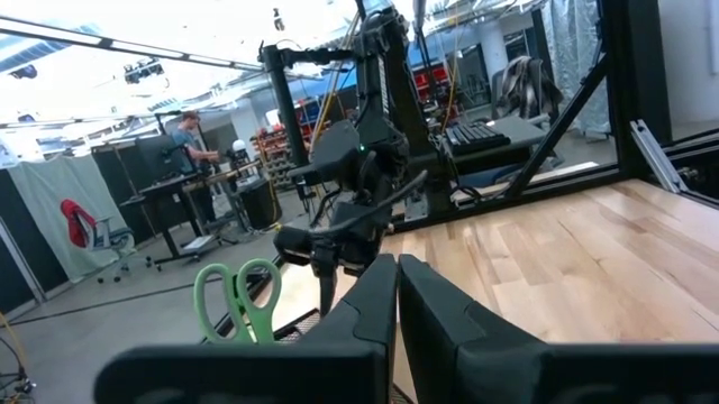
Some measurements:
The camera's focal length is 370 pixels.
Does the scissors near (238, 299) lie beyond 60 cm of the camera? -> No
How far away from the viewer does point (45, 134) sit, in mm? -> Approximately 3815 mm
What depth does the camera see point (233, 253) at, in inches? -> Approximately 129.1 in
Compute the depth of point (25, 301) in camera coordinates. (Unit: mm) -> Approximately 3403 mm
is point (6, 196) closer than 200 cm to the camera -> No
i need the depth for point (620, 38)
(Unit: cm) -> Approximately 57.9 cm
